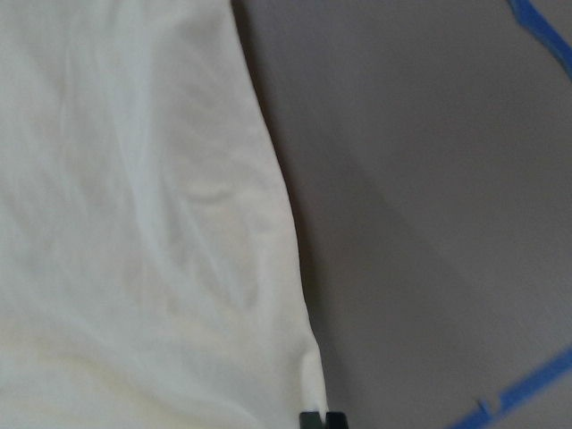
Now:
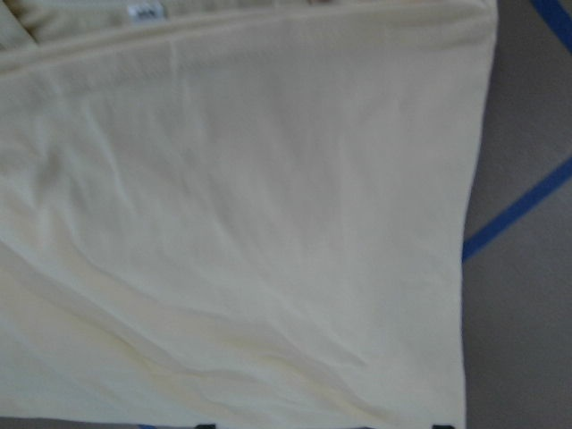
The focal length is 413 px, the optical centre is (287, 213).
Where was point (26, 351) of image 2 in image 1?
out of view
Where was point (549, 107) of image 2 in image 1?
out of view
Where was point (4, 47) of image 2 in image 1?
out of view
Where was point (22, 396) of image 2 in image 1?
out of view
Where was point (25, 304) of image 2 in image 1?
out of view
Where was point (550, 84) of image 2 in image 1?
out of view
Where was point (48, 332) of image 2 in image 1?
out of view
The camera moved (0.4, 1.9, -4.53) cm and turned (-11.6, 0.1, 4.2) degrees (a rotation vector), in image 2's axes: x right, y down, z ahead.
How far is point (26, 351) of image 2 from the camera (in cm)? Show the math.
Same point in image 1: out of view, so can't triangulate
Estimated depth ~ 32.0 cm
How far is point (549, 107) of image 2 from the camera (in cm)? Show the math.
Same point in image 1: out of view, so can't triangulate
Estimated depth ~ 23.2 cm
